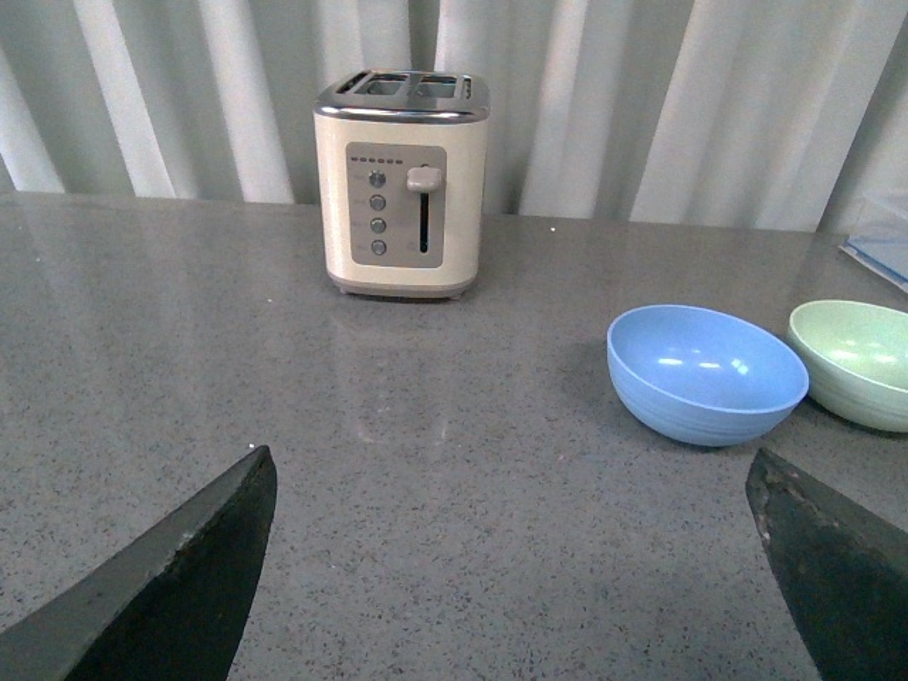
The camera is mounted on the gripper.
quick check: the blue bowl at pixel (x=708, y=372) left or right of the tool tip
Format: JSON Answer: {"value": "right"}
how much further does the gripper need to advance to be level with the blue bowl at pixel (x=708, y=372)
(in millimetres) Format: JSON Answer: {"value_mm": 295}
